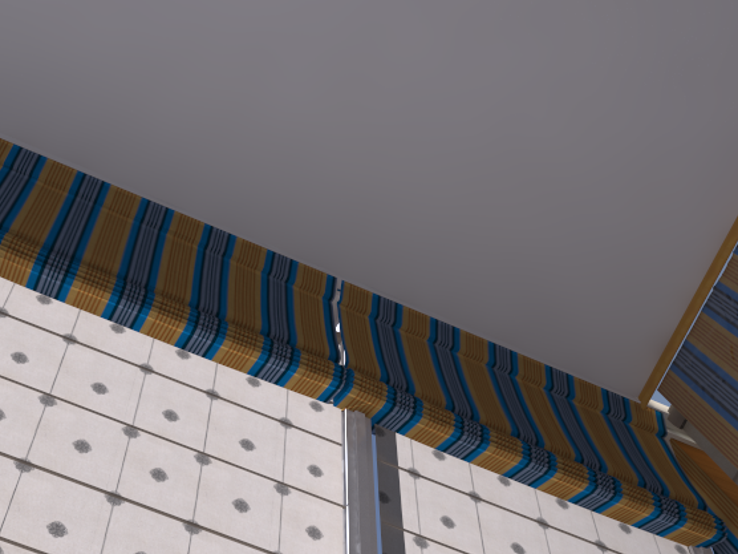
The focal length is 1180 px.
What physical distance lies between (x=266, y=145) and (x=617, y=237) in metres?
1.51

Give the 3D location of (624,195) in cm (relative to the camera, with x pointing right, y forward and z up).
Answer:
(104, 492, 33)

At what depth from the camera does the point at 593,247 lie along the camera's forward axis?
496 cm

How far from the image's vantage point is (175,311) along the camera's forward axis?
3.90 meters

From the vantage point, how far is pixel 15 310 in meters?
3.74

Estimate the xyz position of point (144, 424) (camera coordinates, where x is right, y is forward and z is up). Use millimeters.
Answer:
(-690, 3574, -453)

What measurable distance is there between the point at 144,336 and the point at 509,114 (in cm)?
176

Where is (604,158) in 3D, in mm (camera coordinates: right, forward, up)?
(950, 4862, 479)

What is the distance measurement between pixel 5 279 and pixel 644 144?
8.50 ft

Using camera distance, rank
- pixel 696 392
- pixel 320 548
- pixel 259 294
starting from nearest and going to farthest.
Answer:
1. pixel 320 548
2. pixel 259 294
3. pixel 696 392

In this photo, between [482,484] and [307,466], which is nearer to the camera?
[307,466]

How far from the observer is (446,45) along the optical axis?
4645mm

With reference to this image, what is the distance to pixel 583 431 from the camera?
4716 mm

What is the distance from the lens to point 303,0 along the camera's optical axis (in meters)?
4.52

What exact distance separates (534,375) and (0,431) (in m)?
2.39

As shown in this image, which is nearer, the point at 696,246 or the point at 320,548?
the point at 320,548

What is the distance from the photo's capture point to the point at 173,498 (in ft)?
11.0

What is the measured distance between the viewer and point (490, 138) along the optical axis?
477cm

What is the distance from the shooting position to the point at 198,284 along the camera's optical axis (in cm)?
424

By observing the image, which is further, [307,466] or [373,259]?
[373,259]

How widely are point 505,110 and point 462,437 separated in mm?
1379

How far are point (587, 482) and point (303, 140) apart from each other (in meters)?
1.69

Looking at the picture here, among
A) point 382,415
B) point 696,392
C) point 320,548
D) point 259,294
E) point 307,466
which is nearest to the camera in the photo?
point 320,548
